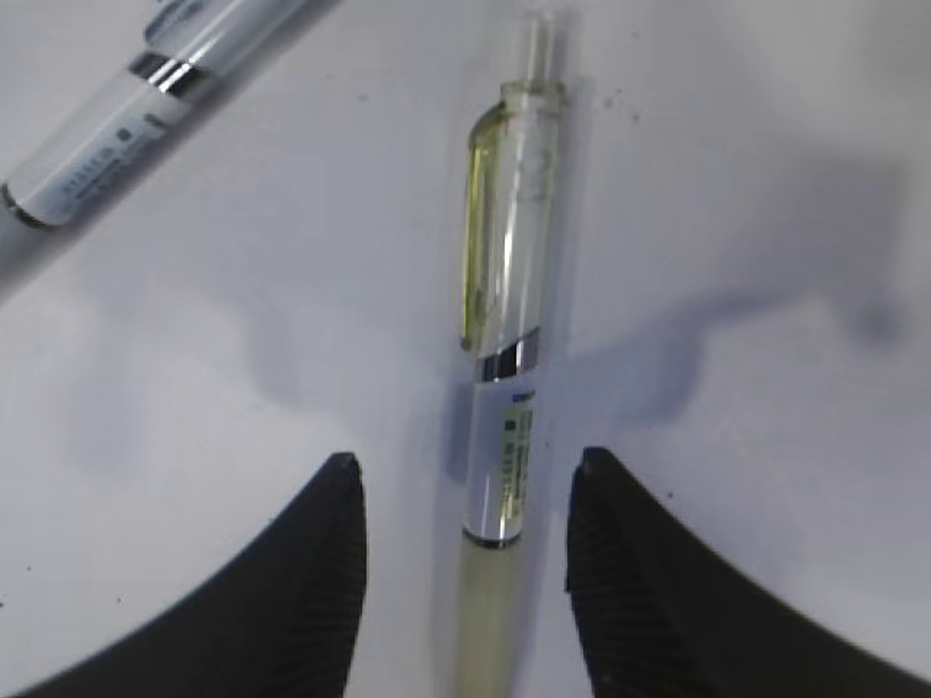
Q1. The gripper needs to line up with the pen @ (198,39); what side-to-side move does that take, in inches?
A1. left: 1.7in

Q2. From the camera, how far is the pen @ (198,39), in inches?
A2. around 4.7in

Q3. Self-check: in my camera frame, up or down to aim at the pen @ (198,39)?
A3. up

